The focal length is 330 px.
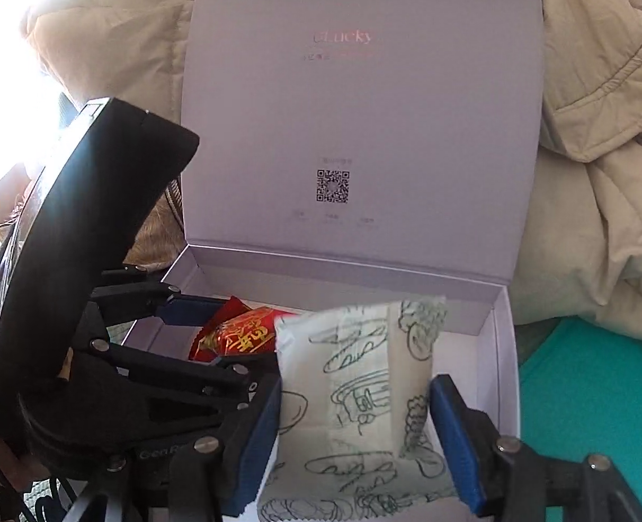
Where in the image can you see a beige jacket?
(624,141)

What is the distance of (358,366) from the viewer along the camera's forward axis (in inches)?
3.88

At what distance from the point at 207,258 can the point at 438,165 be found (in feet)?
0.553

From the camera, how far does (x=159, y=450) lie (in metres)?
0.079

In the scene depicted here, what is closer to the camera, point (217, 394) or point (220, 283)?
point (217, 394)

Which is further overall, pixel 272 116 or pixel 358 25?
pixel 272 116

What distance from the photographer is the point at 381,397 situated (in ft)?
0.307

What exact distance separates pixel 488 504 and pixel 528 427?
5.95 inches

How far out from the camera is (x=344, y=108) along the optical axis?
0.551 feet

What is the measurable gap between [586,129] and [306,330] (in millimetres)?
227

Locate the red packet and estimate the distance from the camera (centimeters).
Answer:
(243, 337), 17.5 centimeters

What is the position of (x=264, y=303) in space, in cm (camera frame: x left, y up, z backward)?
(4.4, -3.3, -25.0)

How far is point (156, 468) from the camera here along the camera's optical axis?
0.068 m

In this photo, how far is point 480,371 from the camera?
0.183 meters

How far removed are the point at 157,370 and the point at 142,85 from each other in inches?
7.67

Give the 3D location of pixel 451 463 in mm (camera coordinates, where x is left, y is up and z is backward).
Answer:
(-37, -59, -76)

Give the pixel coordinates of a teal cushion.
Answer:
(624, 433)

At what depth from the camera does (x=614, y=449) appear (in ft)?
0.417

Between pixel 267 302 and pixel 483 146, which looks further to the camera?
pixel 267 302

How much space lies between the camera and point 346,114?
169mm
